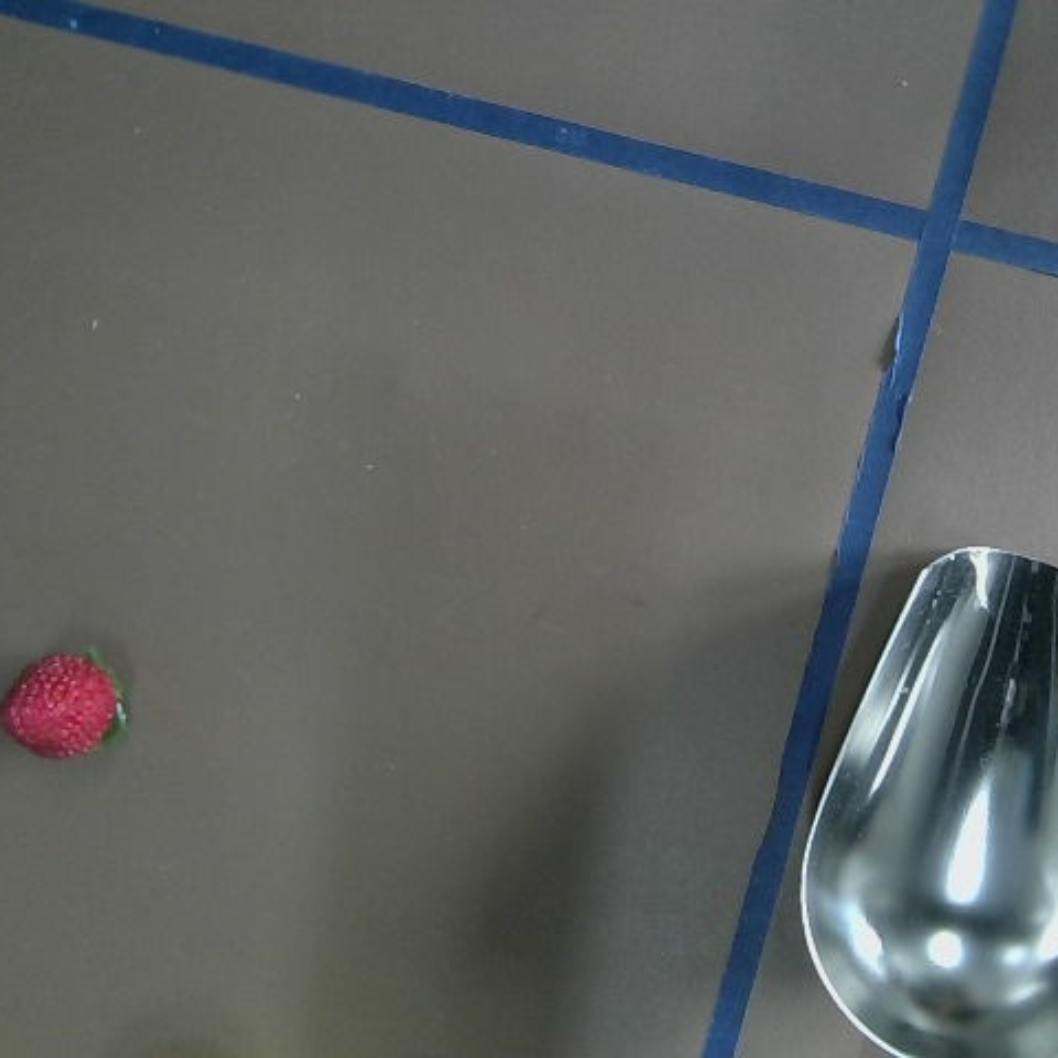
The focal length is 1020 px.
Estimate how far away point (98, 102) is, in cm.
32.9
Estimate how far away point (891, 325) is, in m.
0.320
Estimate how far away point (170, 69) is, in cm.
32.8
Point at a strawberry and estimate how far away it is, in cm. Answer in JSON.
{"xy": [62, 706], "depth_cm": 31.1}
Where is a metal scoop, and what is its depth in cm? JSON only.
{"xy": [977, 818], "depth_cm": 30.4}
